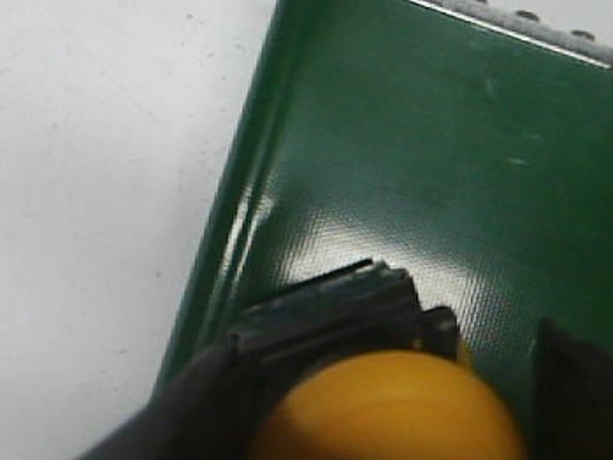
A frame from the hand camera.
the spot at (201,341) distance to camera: 194 millimetres.
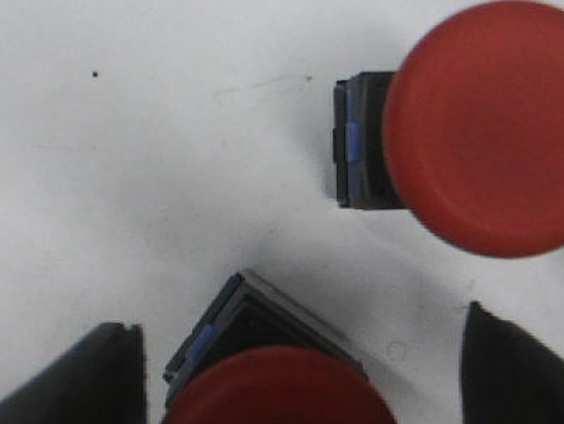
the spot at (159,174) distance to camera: 172 millimetres.
